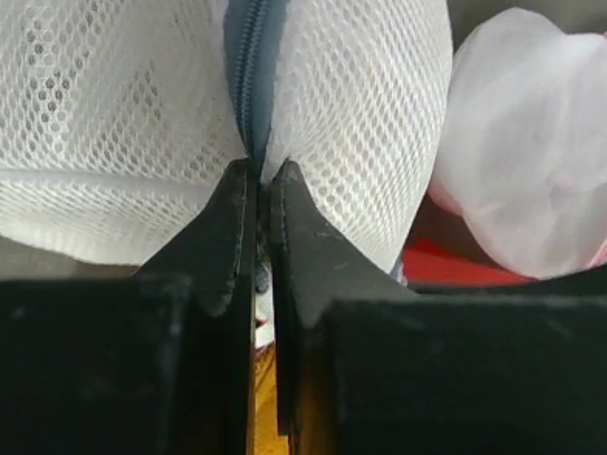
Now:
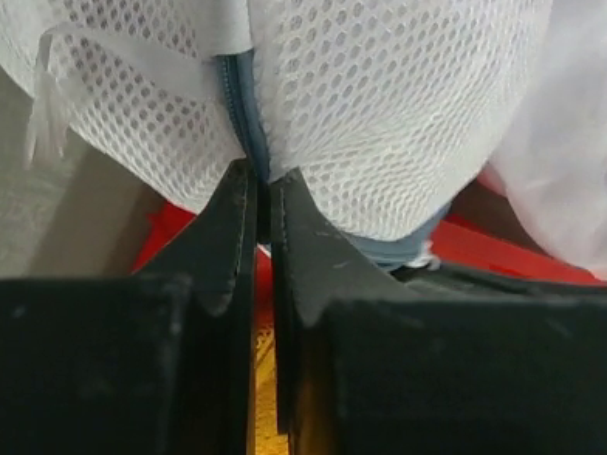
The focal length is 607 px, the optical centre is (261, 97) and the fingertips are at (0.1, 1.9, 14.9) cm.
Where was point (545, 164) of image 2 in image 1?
[497, 190]
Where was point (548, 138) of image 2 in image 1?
[498, 167]
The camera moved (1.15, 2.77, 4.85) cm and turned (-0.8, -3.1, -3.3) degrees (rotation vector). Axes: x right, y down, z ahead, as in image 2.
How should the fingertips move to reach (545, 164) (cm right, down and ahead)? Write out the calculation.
Match in image 1: (497, 190)
Lens distortion: small
With the camera's turn undone = (497, 190) rotated by (0.8, 3.1, 3.3) degrees = (529, 198)
Parallax in y = 198 - 164 = 34 px
Pixels from centre = 198 - 97 = 101 px
Depth = (focal length * move down - pixels from centre * move ahead) / parallax = (607 * 2.77 - 101 * 4.85) / 34 = (1681.39 - 489.85) / 34 = 1191.54 / 34 = 35.0 cm
Right of the camera = (x - centre x) * depth / focal length = (545 - 261) * 35.0 / 607 = 16.4 cm
Down from the camera = (y - centre y) * depth / focal length = (164 - 97) * 35.0 / 607 = 3.9 cm
Offset = (right, down, depth) - fingertips = (16.4, 3.9, 35.0) - (0.1, 1.9, 14.9) = (16.3, 2.0, 20.1) cm
If I closed now, would that point be between the fingertips? no
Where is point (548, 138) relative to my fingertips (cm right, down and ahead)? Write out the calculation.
Match in image 1: (498, 167)
Lens distortion: small
With the camera's turn undone = (498, 167) rotated by (0.8, 3.1, 3.3) degrees = (532, 175)
Parallax in y = 175 - 138 = 37 px
Pixels from centre = 175 - 97 = 78 px
Depth = (focal length * move down - pixels from centre * move ahead) / parallax = (607 * 2.77 - 78 * 4.85) / 37 = (1681.39 - 378.3) / 37 = 1303.09 / 37 = 35.2 cm
Right of the camera = (x - centre x) * depth / focal length = (548 - 261) * 35.2 / 607 = 16.6 cm
Down from the camera = (y - centre y) * depth / focal length = (138 - 97) * 35.2 / 607 = 2.4 cm
Offset = (right, down, depth) - fingertips = (16.6, 2.4, 35.2) - (0.1, 1.9, 14.9) = (16.5, 0.5, 20.3) cm
If I closed now, would that point be between the fingertips? no
